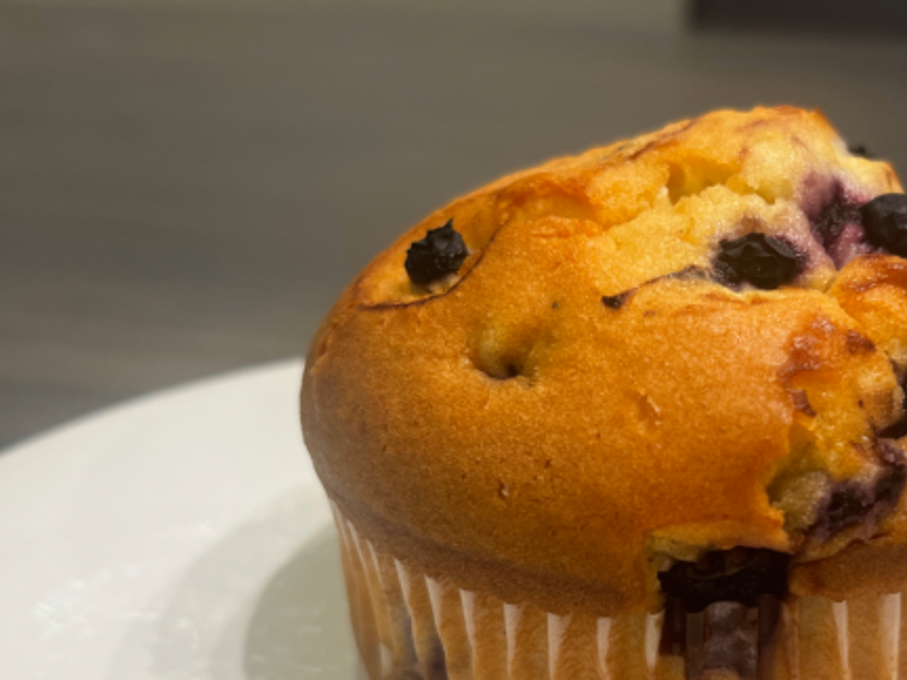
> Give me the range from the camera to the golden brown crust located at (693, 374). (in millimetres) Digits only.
171
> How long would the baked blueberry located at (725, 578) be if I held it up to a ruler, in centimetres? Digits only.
1
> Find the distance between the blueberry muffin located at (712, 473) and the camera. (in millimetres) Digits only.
168
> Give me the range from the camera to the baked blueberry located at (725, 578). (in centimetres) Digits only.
17
